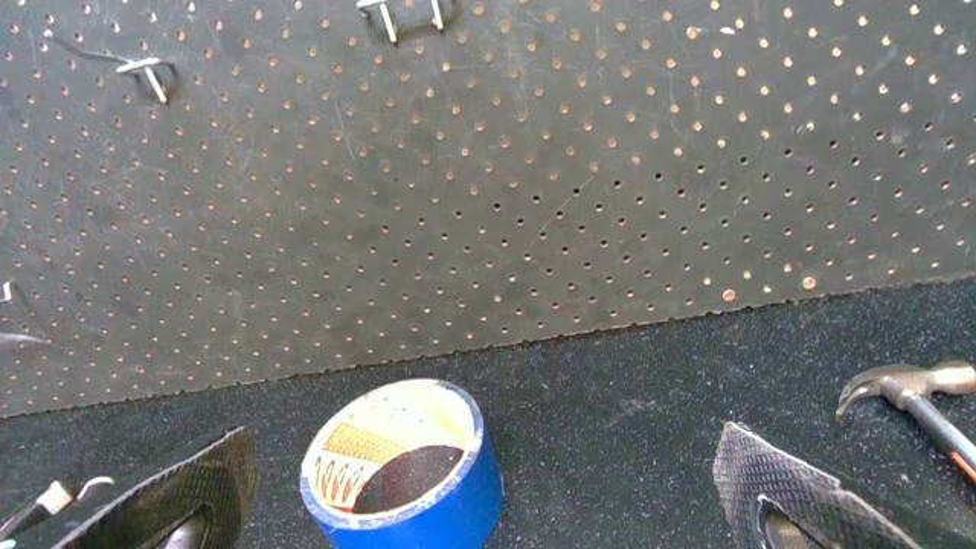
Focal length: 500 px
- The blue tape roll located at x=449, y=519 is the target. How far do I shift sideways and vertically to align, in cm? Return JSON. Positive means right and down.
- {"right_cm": -1.8, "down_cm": 13.0}
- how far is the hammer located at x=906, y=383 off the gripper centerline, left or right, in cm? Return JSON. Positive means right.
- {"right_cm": 20.9}
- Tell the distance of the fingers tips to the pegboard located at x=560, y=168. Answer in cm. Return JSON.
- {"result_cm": 23.7}
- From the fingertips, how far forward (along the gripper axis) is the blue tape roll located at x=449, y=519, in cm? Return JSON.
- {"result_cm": 7.4}
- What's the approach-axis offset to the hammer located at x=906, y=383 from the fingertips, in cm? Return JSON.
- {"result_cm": 12.5}
